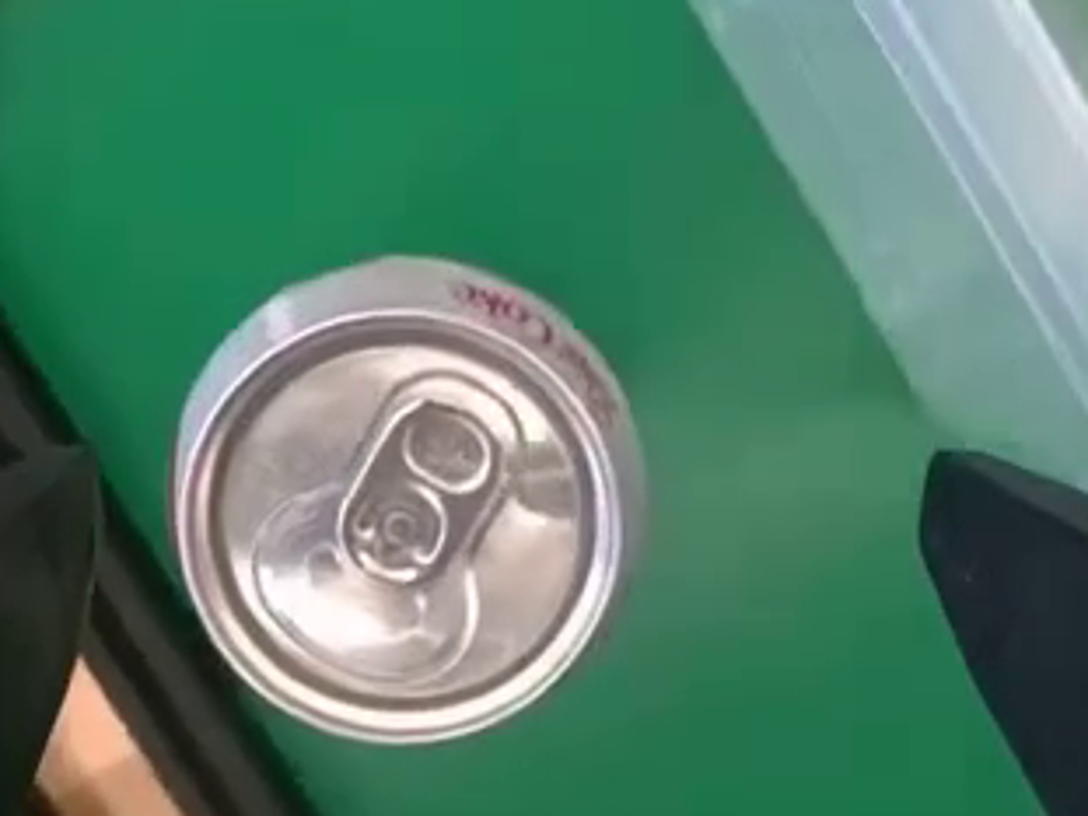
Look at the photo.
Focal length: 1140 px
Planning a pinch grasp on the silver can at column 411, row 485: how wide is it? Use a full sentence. From the image, the width of the silver can at column 411, row 485 is estimated at 6cm.
